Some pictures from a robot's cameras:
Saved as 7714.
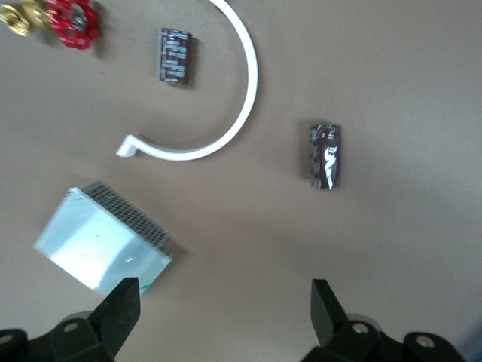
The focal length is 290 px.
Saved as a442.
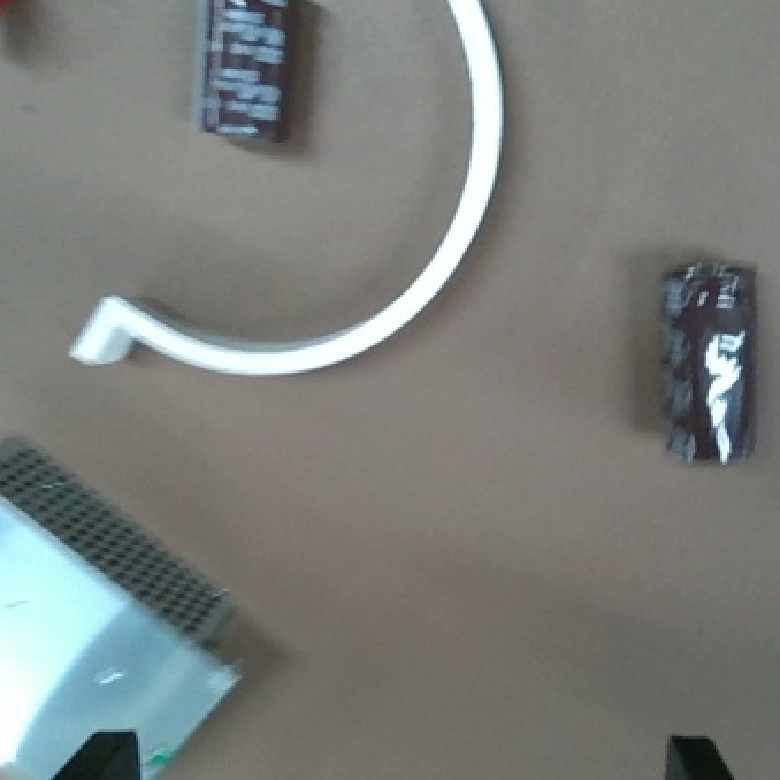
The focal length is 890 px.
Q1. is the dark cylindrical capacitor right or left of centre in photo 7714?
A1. right

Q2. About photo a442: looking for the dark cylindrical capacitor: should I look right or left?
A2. right

